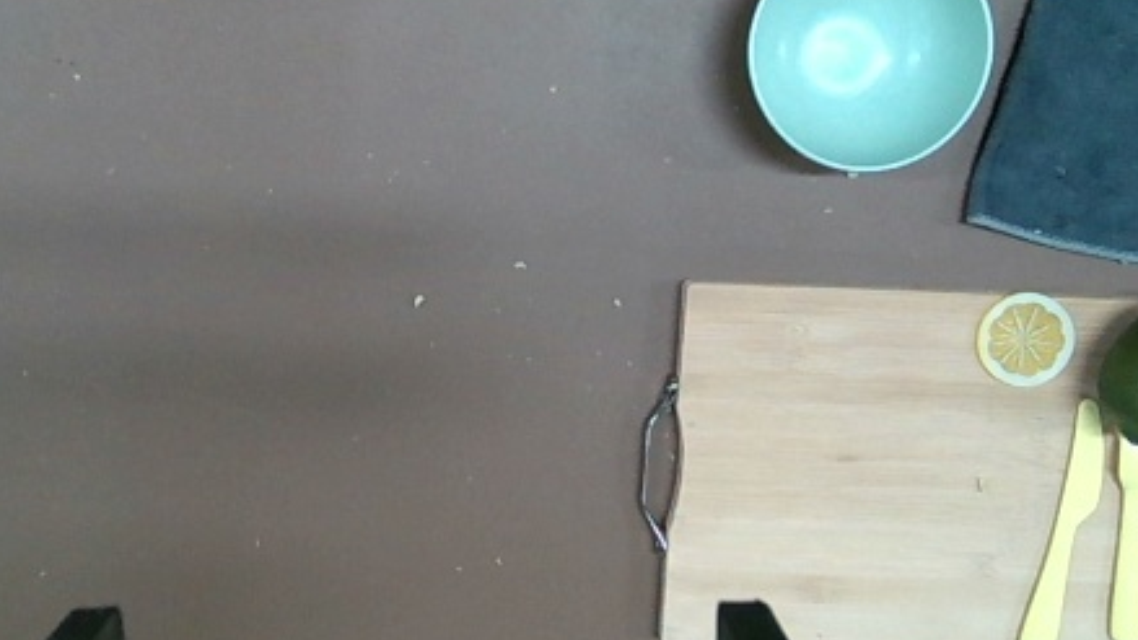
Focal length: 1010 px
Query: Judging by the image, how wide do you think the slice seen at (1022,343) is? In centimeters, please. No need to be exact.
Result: Approximately 6 centimeters
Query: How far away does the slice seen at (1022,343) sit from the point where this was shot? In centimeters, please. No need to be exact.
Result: Approximately 60 centimeters
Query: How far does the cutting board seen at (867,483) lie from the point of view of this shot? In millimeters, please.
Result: Approximately 620 millimeters
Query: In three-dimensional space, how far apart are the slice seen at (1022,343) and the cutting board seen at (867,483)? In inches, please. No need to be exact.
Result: Approximately 5 inches
